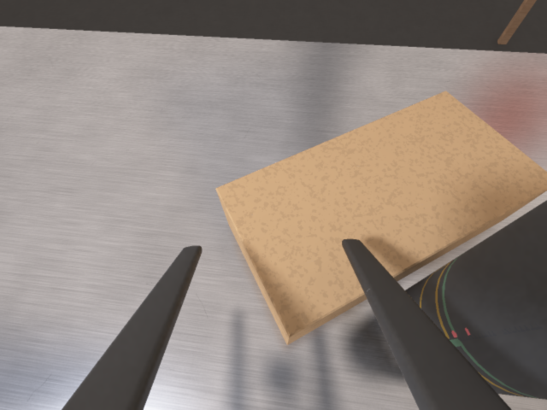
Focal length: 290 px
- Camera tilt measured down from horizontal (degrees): 60
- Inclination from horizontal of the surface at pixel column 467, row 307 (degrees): 90
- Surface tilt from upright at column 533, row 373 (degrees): 0
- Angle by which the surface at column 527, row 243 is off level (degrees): 90
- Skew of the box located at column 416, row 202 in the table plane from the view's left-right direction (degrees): 27
